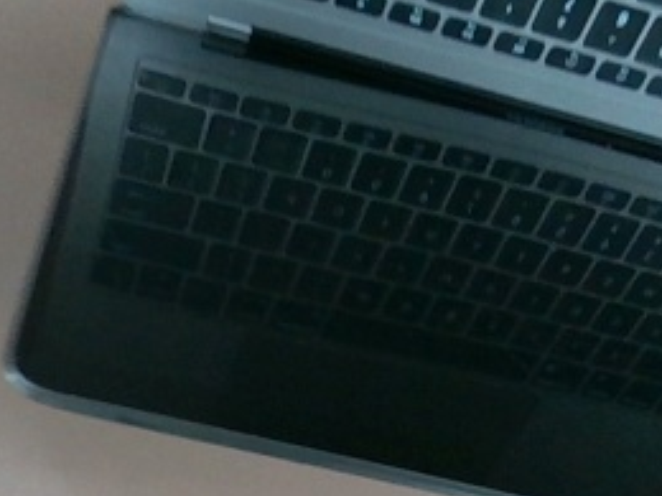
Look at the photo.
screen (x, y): 429,288
